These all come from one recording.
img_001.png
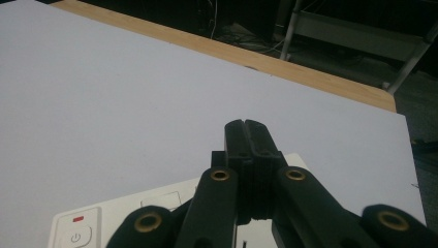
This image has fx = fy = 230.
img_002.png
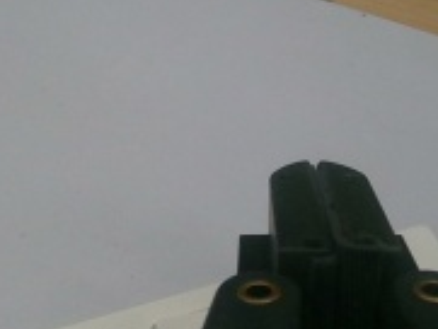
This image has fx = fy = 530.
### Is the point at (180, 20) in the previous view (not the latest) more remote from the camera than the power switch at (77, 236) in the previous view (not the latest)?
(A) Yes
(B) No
A

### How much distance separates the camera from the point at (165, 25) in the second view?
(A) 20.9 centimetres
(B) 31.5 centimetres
B

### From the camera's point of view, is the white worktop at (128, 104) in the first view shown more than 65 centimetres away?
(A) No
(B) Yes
A

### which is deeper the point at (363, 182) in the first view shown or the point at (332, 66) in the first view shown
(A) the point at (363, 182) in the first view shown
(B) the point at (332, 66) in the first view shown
B

